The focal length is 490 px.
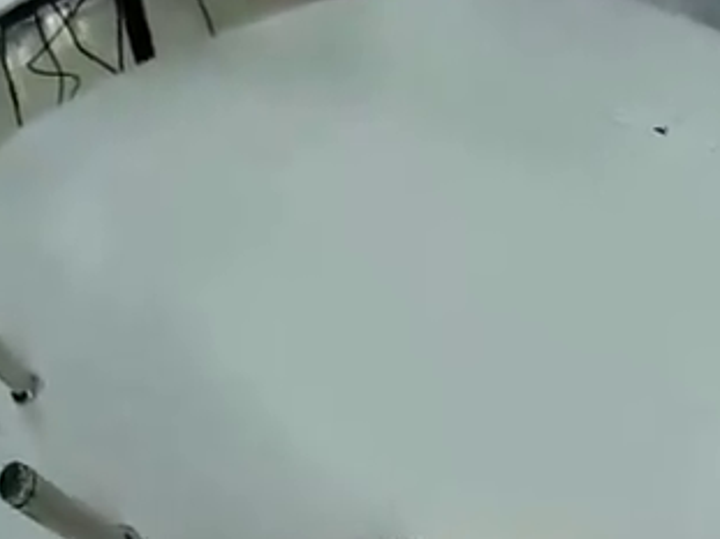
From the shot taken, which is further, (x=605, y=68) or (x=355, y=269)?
(x=605, y=68)

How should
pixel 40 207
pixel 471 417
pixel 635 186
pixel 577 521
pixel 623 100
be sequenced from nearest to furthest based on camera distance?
pixel 577 521, pixel 471 417, pixel 635 186, pixel 40 207, pixel 623 100

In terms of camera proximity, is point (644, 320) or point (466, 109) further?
point (466, 109)

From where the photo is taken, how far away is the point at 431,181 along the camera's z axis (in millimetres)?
263

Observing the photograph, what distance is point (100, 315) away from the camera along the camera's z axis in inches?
8.26

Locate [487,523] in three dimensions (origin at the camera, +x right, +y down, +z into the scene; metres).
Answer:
(0.038, 0.076, 0.130)

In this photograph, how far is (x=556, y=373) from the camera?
0.17 metres

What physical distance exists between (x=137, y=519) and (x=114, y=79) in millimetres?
509

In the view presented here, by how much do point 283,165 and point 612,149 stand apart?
211 mm

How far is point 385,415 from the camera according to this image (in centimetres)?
16.2

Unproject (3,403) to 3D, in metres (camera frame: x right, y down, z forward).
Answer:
(-0.166, 0.054, 0.176)

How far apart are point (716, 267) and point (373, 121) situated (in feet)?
0.75

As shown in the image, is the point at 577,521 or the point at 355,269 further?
the point at 355,269

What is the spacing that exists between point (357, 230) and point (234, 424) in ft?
0.37

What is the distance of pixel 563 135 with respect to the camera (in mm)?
302

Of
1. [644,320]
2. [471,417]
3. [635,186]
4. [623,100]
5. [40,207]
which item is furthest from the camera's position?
[623,100]

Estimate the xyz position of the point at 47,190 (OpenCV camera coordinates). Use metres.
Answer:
(-0.234, -0.068, 0.314)

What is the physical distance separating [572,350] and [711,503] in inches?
3.16

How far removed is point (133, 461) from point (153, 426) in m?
0.02

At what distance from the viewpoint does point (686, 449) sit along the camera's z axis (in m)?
0.14

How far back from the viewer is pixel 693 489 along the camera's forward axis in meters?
0.13

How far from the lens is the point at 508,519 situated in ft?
0.43

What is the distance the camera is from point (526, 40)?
0.47m
